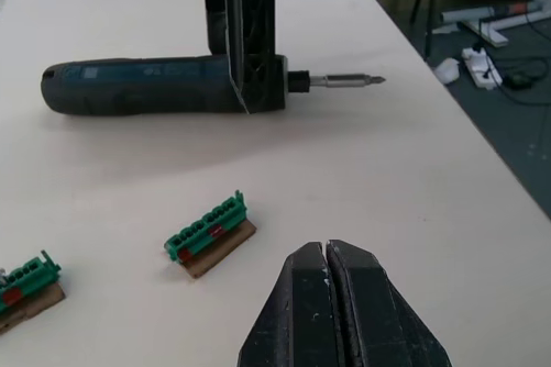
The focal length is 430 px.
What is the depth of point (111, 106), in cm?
29.3
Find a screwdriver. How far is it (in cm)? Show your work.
Pixel: (108, 87)
Edges: (41, 88), (384, 80)
Size in pixels = √((384 − 41)² + (88 − 80)²) = 343 px
Physical size ≈ 23.8 cm
Depth = focal length × physical size / size in pixels = 430 × 23.8 / 343 = 29.8 cm
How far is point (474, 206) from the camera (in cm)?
23.1
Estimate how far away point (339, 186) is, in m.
0.24
